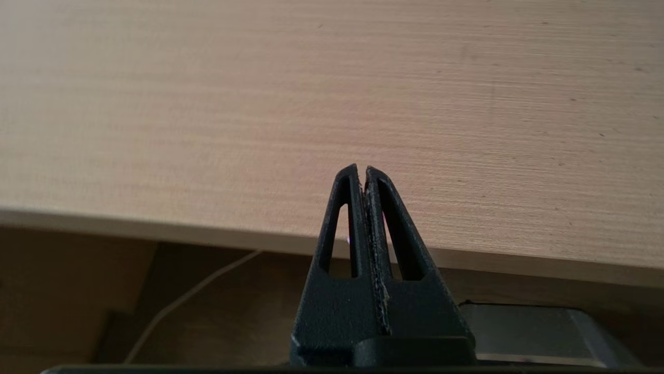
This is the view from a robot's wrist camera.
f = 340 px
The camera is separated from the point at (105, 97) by 25.8 cm.
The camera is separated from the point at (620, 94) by 23.9 cm.
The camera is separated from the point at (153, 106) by 25.1 cm.
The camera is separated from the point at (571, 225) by 20.7 cm.
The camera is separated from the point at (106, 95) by 25.9 cm.
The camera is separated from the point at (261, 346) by 92.0 cm.
